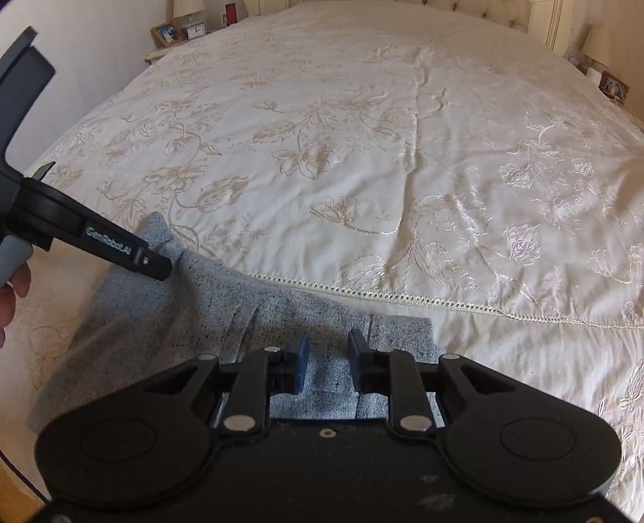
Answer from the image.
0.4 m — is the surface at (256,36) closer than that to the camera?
No.
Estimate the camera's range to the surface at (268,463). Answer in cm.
4.5
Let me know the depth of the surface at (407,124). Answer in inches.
15.5
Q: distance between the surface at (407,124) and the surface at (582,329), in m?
0.347
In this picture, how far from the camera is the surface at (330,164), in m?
0.335
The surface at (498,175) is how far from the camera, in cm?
33.5
